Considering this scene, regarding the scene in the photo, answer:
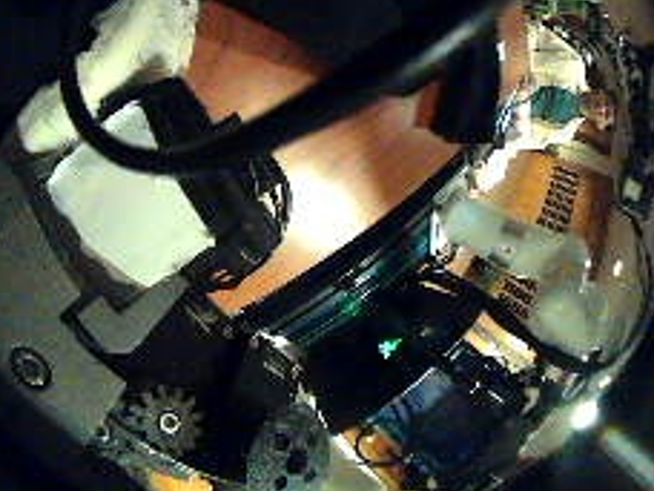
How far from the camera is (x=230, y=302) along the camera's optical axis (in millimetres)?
175

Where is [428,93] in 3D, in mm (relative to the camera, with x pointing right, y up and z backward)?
(106, 134, -166)

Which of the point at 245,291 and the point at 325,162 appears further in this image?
the point at 245,291

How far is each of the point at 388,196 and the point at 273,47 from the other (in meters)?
0.16

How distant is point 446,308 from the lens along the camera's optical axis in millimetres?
460

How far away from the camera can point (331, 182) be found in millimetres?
158

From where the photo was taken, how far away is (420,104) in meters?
0.17

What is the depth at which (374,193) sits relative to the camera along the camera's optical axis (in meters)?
0.19

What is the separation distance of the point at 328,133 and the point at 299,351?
1.284 feet

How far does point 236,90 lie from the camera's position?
8.6 centimetres

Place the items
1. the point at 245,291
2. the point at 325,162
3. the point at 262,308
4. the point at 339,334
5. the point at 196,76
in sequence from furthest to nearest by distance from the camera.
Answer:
the point at 339,334
the point at 262,308
the point at 245,291
the point at 325,162
the point at 196,76

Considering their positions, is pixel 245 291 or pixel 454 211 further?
pixel 454 211

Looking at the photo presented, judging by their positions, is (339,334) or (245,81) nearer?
(245,81)

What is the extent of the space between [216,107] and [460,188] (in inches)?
18.12

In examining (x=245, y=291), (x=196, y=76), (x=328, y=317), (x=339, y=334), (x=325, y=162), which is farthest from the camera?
(x=339, y=334)

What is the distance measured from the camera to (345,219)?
189mm

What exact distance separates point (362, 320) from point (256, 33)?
19.02 inches

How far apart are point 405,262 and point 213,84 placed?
43.1 cm

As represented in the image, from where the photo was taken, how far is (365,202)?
0.629ft

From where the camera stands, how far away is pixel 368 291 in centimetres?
40.9

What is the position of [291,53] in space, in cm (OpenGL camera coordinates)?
(-1.7, 10.5, -8.8)

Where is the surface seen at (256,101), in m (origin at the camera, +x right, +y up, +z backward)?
(-0.038, 0.076, -0.096)

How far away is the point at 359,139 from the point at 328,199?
0.05m
